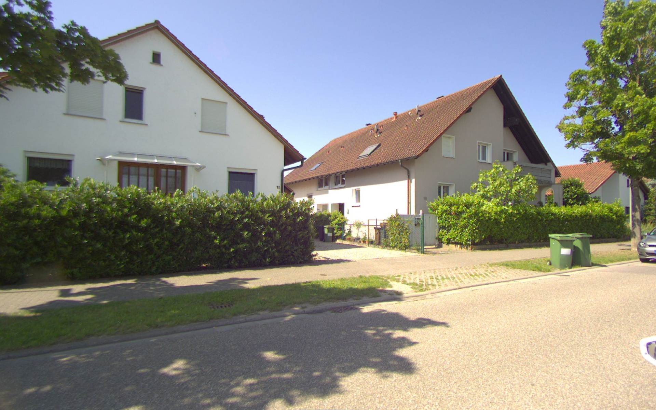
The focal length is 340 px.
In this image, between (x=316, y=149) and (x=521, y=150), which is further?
(x=316, y=149)

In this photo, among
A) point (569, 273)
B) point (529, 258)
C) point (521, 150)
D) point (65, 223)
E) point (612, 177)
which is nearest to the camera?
point (65, 223)

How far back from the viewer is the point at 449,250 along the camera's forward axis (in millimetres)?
14324

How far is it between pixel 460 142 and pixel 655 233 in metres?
10.2

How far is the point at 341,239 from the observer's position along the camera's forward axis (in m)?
18.9

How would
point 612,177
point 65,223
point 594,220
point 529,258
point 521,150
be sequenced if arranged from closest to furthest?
point 65,223 < point 529,258 < point 594,220 < point 521,150 < point 612,177

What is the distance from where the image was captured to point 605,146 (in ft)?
51.5

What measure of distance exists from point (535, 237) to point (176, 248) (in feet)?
61.2

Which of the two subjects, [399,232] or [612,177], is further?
[612,177]

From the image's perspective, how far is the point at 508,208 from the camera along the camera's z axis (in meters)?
17.1

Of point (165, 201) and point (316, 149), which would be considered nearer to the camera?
point (165, 201)

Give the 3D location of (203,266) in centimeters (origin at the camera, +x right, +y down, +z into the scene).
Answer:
(-358, 161, 952)

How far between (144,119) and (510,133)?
75.1 feet

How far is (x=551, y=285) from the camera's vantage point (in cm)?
740

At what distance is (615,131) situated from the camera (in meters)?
16.8

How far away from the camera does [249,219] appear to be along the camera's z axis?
1008cm

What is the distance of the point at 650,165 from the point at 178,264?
19455mm

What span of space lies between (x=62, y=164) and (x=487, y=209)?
17.5m

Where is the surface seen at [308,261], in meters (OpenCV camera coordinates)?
(-0.72, 1.67, 10.76)

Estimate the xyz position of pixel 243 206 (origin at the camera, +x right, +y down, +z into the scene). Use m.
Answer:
(-2.59, -0.03, 10.01)

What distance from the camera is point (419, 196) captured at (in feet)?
60.8

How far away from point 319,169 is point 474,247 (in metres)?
14.3

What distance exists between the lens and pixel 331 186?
2552 centimetres
